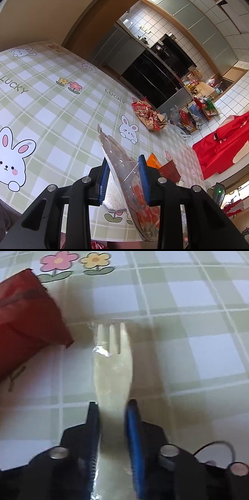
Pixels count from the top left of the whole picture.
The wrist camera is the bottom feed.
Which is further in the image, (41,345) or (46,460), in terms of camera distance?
(41,345)

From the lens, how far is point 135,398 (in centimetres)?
13.8

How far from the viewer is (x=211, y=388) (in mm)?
140

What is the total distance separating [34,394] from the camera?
0.458 ft

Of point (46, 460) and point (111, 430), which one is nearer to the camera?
point (46, 460)

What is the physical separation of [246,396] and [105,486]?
10.3 cm

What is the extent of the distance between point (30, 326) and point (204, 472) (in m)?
0.124

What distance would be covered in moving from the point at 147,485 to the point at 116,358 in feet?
0.260

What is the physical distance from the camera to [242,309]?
0.561ft

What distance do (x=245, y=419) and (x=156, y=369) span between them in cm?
6.7

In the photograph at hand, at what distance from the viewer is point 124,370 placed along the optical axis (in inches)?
5.14

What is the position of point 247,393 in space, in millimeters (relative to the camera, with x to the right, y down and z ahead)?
(82, 14, 137)

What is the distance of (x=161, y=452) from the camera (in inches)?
3.25

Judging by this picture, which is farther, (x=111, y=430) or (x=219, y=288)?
(x=219, y=288)

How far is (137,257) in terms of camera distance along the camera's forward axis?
205 millimetres

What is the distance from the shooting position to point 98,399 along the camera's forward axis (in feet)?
0.401

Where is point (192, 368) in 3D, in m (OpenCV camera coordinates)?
(0.045, -0.004, 0.147)
